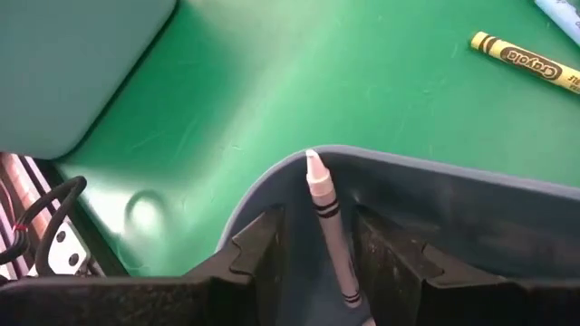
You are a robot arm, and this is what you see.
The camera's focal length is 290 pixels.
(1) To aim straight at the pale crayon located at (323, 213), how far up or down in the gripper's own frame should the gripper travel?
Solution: Move 0.5 cm up.
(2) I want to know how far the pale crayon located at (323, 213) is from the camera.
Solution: Somewhere near 10.1 cm.
